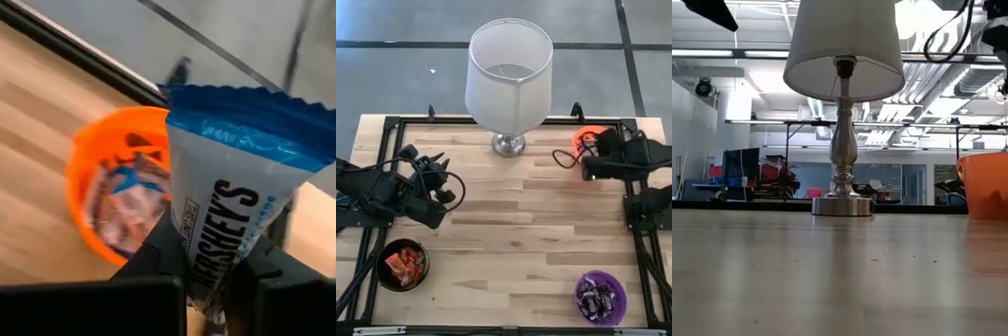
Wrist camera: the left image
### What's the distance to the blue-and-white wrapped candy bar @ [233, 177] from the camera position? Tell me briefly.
Depth: 5.8 cm.

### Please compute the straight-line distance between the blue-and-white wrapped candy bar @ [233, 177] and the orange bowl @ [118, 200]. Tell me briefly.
I'd say 24.5 cm.

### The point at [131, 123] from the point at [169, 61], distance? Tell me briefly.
I get 161.7 cm.

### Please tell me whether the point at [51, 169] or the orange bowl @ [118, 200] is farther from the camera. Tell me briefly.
The point at [51, 169] is deeper.

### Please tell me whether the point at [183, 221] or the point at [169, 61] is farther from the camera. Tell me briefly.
The point at [169, 61] is deeper.

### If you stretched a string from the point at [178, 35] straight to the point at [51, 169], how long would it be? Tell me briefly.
180.1 cm

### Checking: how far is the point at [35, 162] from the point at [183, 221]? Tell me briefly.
About 30.3 cm apart.

